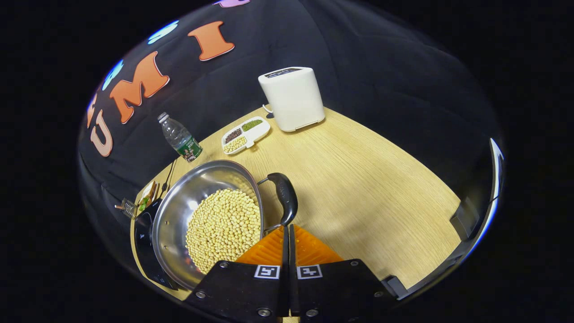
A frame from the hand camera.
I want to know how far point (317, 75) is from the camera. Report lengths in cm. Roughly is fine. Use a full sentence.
In this image, the depth of point (317, 75) is roughly 54 cm.
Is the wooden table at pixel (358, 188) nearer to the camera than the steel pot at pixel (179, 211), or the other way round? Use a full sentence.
In this photo, of the steel pot at pixel (179, 211) and the wooden table at pixel (358, 188), the one closer to the camera is the wooden table.
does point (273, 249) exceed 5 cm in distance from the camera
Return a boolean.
true
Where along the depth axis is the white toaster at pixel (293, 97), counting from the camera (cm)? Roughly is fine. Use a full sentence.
The white toaster at pixel (293, 97) appears at a camera distance of 26 cm.
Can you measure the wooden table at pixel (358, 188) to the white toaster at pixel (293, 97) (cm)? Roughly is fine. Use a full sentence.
Going straight from the wooden table at pixel (358, 188) to the white toaster at pixel (293, 97) covers 22 cm.
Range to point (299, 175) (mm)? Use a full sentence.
Seen from the camera, point (299, 175) lies at a depth of 241 mm.
